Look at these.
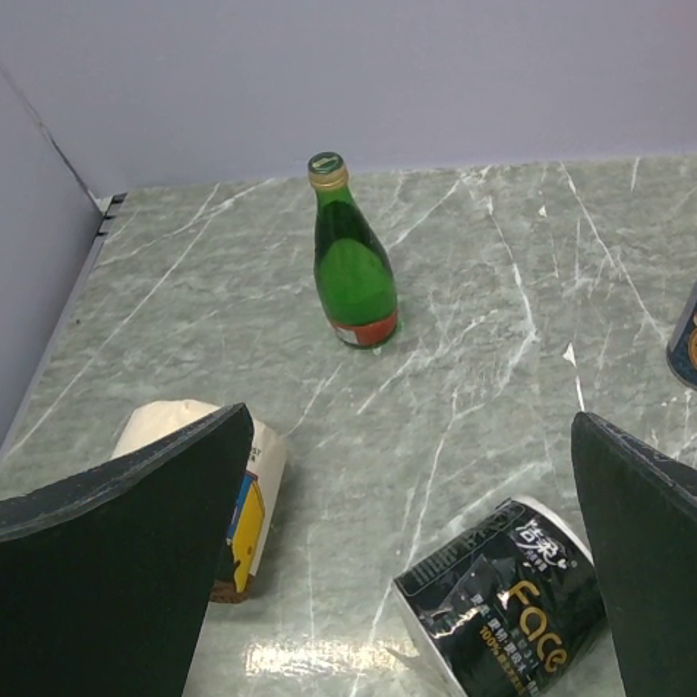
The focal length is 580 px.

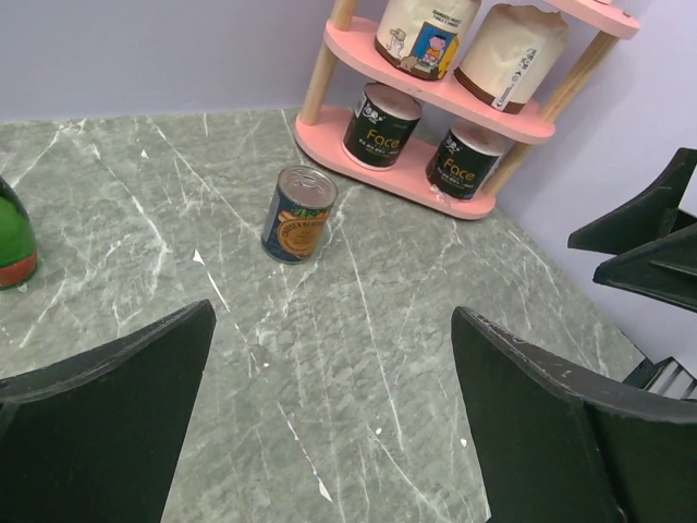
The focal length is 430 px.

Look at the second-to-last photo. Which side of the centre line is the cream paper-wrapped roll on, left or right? left
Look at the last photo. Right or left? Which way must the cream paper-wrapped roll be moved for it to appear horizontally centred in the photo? left
